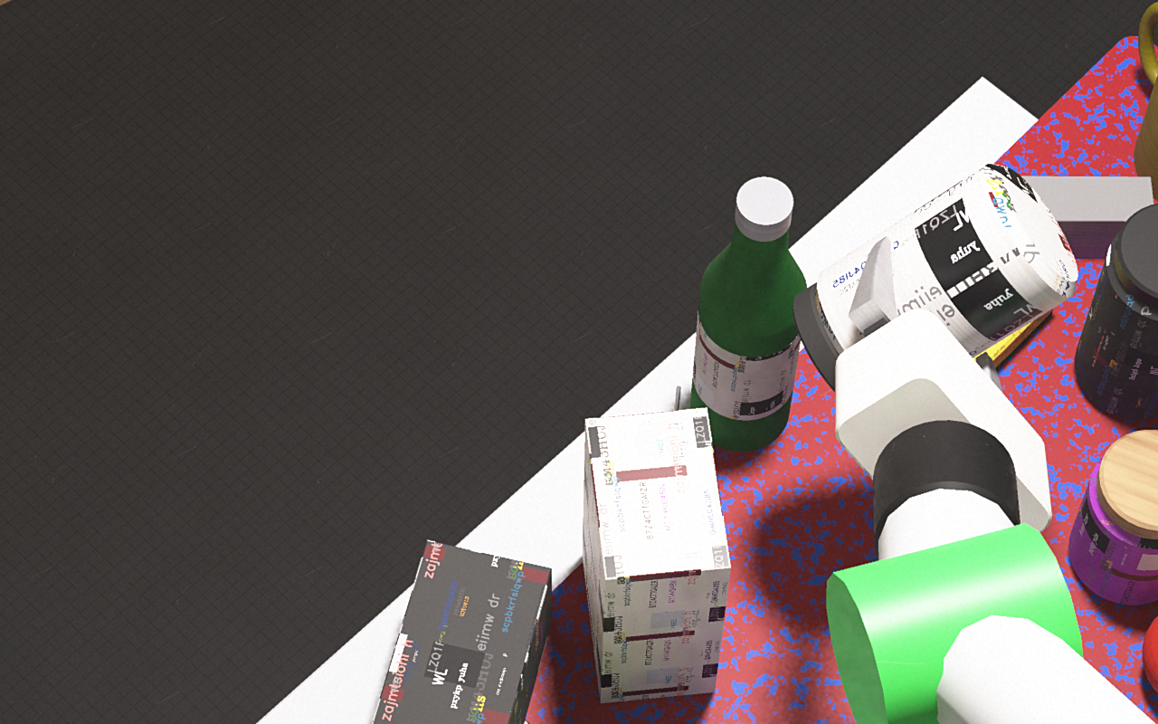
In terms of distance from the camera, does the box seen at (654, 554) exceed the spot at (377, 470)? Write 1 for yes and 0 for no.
0
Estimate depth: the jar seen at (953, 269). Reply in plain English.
Close to 1.47 m.
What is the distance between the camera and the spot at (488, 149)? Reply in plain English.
That's 2.93 m.
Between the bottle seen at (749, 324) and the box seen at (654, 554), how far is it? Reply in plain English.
About 0.16 m apart.
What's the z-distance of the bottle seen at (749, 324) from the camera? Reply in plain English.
Estimated at 1.60 m.
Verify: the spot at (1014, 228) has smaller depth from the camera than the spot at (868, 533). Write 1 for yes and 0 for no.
1
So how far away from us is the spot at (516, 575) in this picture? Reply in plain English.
Around 1.61 m.
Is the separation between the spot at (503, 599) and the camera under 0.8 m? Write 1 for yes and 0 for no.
0
